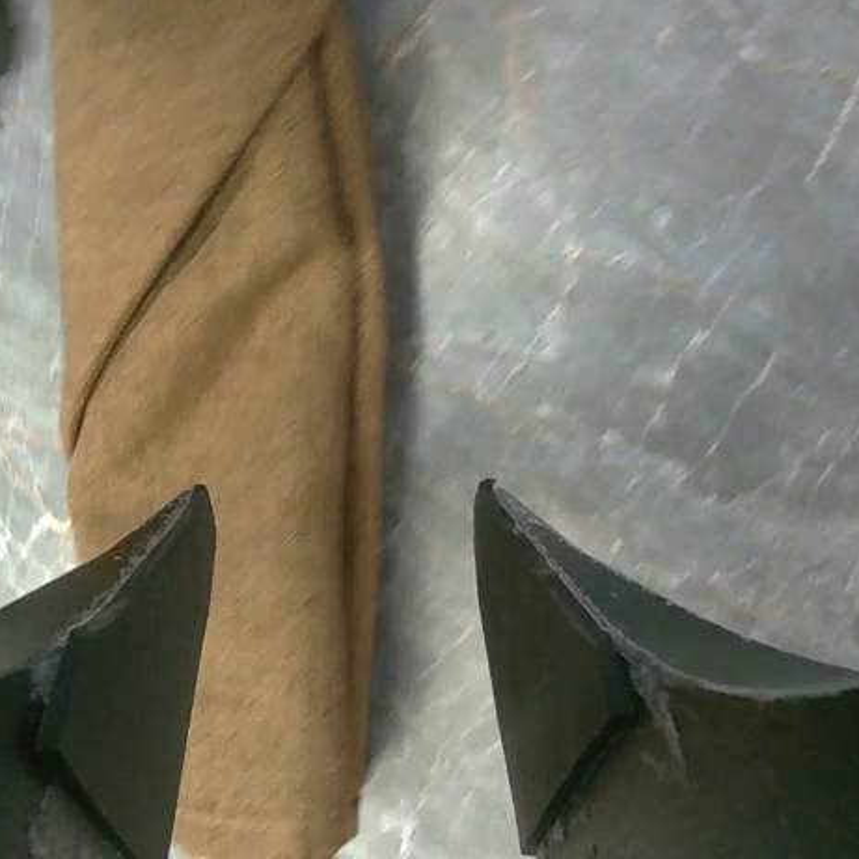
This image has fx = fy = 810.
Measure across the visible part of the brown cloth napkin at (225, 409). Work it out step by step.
Physical span ≈ 7.7 cm
Endpoints: (63, 414), (382, 406)
Span in the image = √((382 - 63)² + (414 - 406)²) = 319 px
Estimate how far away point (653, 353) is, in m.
0.177
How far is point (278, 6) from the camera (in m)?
0.153
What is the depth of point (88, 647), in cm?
7.9
